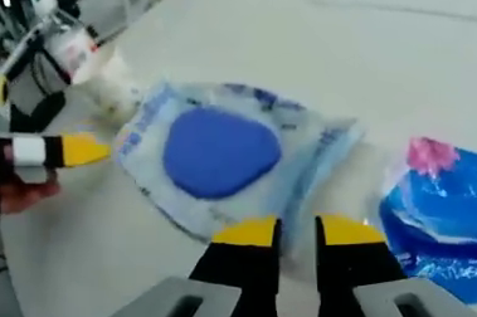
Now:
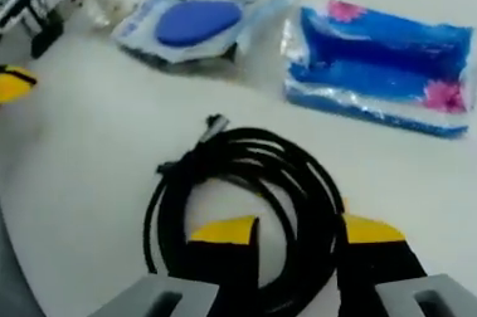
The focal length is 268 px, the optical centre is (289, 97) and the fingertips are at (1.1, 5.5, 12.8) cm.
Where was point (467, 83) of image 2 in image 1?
out of view
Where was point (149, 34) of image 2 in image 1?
[156, 162]
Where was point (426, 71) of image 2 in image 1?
out of view
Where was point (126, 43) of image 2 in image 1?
[129, 169]
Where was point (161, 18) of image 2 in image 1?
[170, 133]
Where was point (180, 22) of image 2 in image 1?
[197, 151]
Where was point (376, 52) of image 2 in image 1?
out of view
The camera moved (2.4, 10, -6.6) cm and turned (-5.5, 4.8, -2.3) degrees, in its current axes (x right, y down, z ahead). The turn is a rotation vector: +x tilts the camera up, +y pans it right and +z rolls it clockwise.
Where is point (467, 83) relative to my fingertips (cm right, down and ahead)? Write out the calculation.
Same point in image 1: out of view, so can't triangulate
Depth by eye ≈ 15.2 cm
Right of the camera ≈ 12.0 cm
Down from the camera ≈ -0.9 cm
From the fingertips = (right, down, depth) - fingertips = (12.0, -0.9, 15.2) - (1.1, 5.5, 12.8) = (10.9, -6.4, 2.4) cm
Would the fingertips close on that exact spot? no
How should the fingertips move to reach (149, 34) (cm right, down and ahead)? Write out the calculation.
Same point in image 1: (156, 162)
Lens distortion: too large to triangulate
Depth by eye ≈ 27.1 cm
Right of the camera ≈ -16.1 cm
Down from the camera ≈ -7.2 cm
From the fingertips = (right, down, depth) - fingertips = (-16.1, -7.2, 27.1) - (1.1, 5.5, 12.8) = (-17.2, -12.7, 14.3) cm
Would the fingertips close on that exact spot? no
